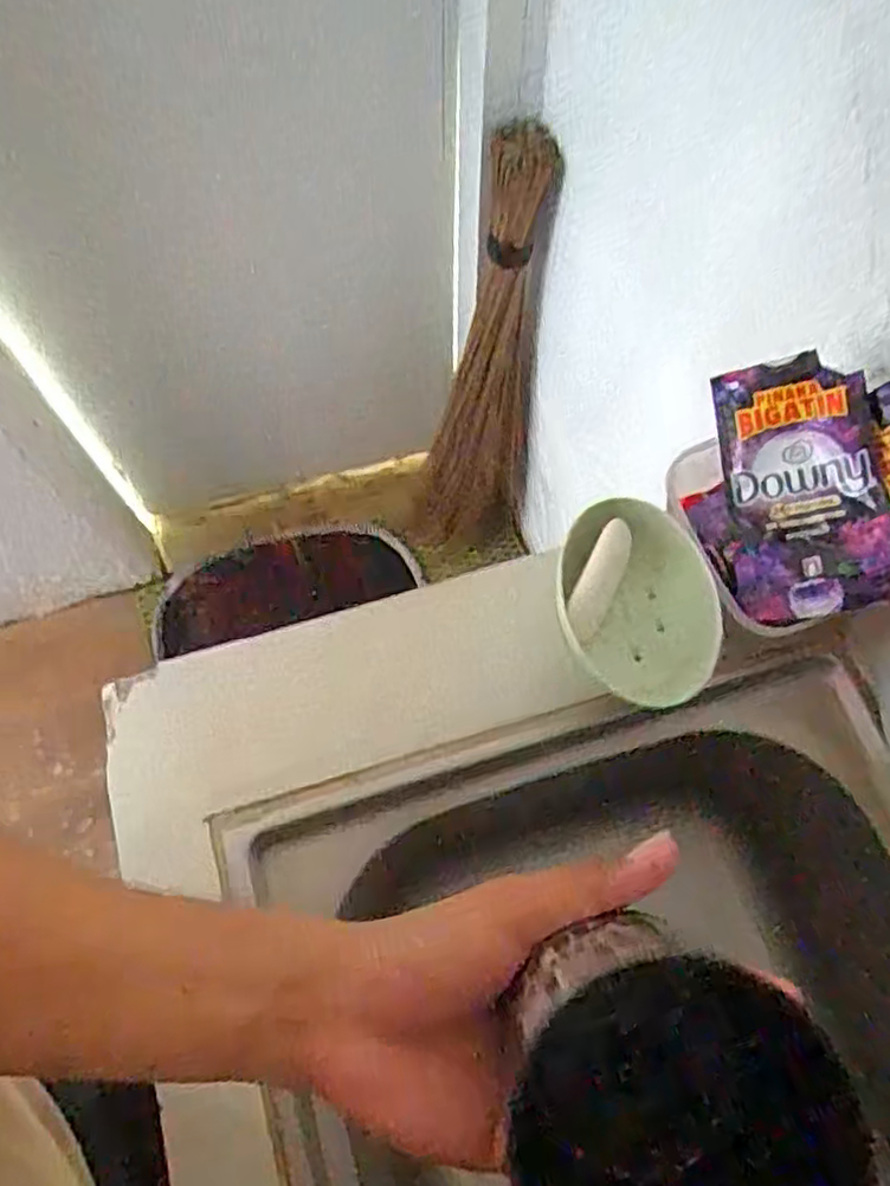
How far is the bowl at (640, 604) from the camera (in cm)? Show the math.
Endpoints: (640, 500), (640, 707)
True span ≈ 12.2 cm
Apparent span = 707 - 500 = 207 px
Focal length ≈ 800 px
Distance from the camera = focal length × true span / apparent span = 800 × 12.2 / 207 = 47.1 cm
